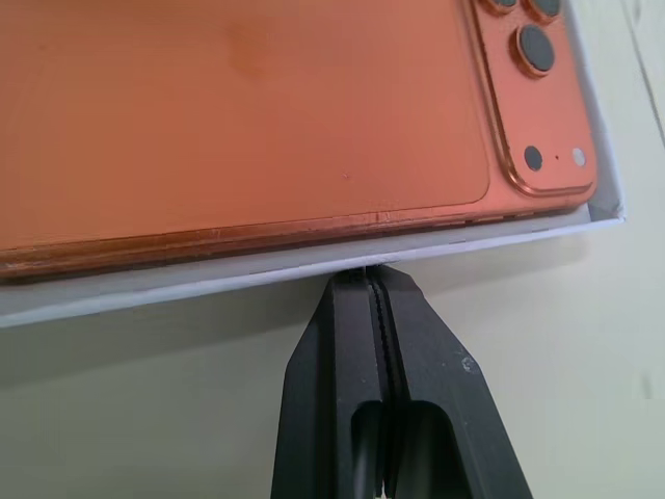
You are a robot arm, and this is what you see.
(1) i need the depth for the spot at (161,258)
Answer in cm. Tell me briefly.
Solution: Its depth is about 7.3 cm.
(2) Based on this photo, what's the distance between the spot at (304,195) and the spot at (538,273)? Answer in cm. Tell me briefly.
Solution: My estimate is 9.8 cm.
(3) The spot at (538,273) is it farther from camera than the spot at (351,266)?
Solution: yes
(4) Camera-to-spot at (399,319) range? Answer in cm. Tell me briefly.
Solution: Roughly 7.2 cm.
(5) How far is the spot at (304,195) from me, looking through this camera? Answer in cm. Tell me briefly.
Solution: Close to 8.2 cm.
(6) please estimate depth for the spot at (391,423)
Answer in cm. Tell me briefly.
Solution: About 6.1 cm from the camera.
